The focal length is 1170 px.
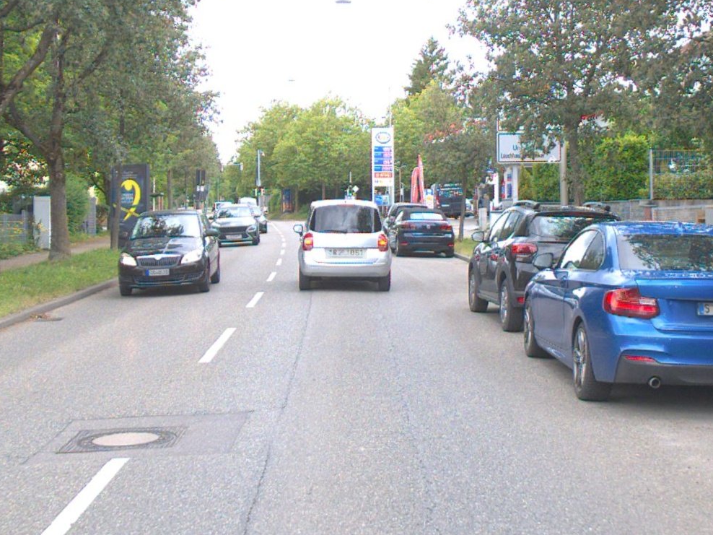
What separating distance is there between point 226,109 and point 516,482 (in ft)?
138

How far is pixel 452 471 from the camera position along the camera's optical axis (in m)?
6.90

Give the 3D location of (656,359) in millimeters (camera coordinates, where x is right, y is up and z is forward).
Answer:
(2220, -649, 8631)

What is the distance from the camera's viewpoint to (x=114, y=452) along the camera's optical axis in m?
7.71

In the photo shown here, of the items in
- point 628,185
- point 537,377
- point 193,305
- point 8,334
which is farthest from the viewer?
point 628,185

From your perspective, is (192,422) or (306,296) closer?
(192,422)

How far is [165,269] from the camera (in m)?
21.3

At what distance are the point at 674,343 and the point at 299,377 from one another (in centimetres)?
339

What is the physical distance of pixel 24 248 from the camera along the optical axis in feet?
117

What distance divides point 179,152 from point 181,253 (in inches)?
991

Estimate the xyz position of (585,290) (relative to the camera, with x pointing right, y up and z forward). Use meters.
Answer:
(1.91, -0.18, 9.72)

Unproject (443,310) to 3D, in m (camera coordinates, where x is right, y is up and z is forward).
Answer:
(1.25, -0.60, 16.88)

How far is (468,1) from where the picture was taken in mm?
23117

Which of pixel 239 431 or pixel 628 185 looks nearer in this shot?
pixel 239 431

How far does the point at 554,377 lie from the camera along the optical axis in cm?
1066

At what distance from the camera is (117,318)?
16957 mm

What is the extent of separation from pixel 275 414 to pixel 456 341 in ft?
15.6

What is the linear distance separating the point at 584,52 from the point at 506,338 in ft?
33.8

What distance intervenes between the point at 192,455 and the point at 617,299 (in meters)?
3.50

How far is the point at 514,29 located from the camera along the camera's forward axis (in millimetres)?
22212

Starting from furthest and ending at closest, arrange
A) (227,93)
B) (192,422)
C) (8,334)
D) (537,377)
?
(227,93)
(8,334)
(537,377)
(192,422)

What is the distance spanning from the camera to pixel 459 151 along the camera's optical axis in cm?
4156

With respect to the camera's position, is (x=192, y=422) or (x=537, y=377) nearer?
(x=192, y=422)
